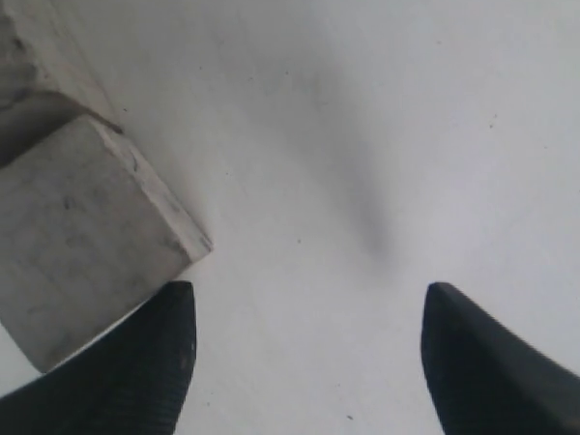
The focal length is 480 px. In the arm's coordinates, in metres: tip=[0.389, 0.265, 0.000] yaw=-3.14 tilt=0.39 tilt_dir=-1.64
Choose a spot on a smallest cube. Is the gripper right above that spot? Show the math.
Smallest cube: pixel (82, 233)
Spot straight below the gripper: (302, 293)
Error right in the image ≈ -0.045 m
Error up in the image ≈ 0.021 m
Image right, in the arm's axes = (cos(yaw), sin(yaw)) = (cos(-3.14), sin(-3.14)) = (-1.000, -0.002)
Image up, in the arm's axes = (-sin(yaw), cos(yaw)) = (0.002, -1.000)
Move = error right × image right + error up × image up = -0.045 × (-1.000, -0.002) + 0.021 × (0.002, -1.000) = (0.045, -0.021) m
Goal = tip + move = (0.389, 0.265) + (0.045, -0.021) = (0.434, 0.244) m
Length of the move = √(0.045² + (-0.021)²) = 0.050 m
Lined up (within 0.02 m)? 0.050 ≥ 0.02, so no
